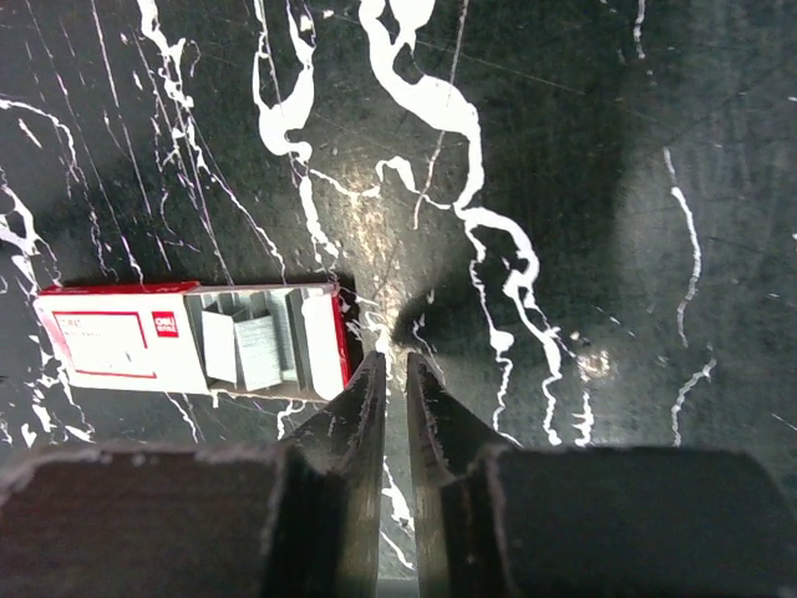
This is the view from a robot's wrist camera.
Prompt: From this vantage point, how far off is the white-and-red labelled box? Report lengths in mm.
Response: 176

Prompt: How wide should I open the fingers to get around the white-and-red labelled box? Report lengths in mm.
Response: 41

